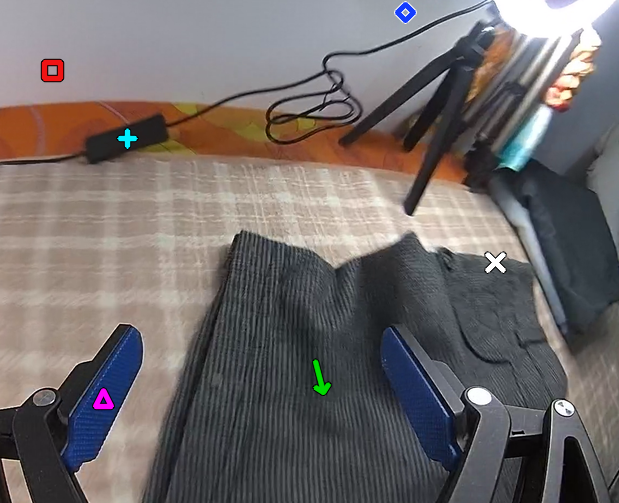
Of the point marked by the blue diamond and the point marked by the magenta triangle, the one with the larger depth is the point marked by the blue diamond.
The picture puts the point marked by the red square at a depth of 7.8 inches.
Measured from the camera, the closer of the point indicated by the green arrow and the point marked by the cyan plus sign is the point indicated by the green arrow.
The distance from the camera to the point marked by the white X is 12.0 inches.
